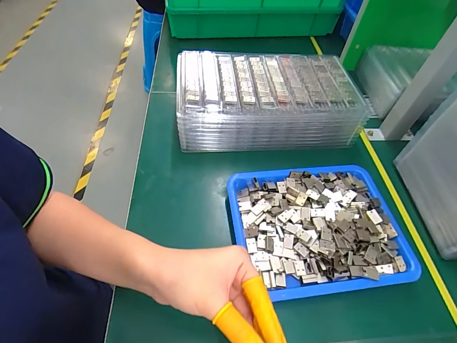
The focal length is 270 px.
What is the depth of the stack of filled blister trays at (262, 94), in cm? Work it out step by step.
Endpoints: (175, 106), (369, 106)
True size ≈ 34.2 cm
Apparent size = 369 − 175 = 194 px
Distance from the camera = focal length × true size / apparent size = 270 × 34.2 / 194 = 47.6 cm
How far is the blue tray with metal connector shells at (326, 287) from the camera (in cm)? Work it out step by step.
Endpoints: (235, 243), (395, 219)
True size ≈ 21.5 cm
Apparent size = √((395 − 235)² + (243 − 219)²) = 162 px
Distance from the camera = focal length × true size / apparent size = 270 × 21.5 / 162 = 35.8 cm
